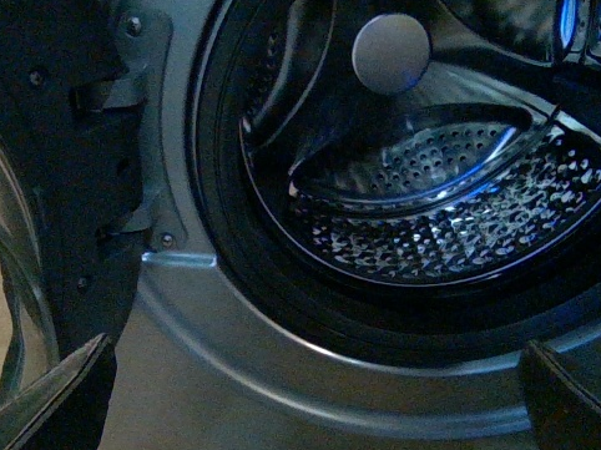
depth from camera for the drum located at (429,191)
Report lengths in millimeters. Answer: 819 millimeters from the camera.
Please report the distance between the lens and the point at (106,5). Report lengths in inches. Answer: Roughly 11 inches from the viewpoint.
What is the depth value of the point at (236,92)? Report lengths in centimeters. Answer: The point at (236,92) sits about 32 centimeters away.
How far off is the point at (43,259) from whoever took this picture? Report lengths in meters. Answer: About 0.25 meters.
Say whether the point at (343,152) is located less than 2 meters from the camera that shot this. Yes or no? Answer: yes
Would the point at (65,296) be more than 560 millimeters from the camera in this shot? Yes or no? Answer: no
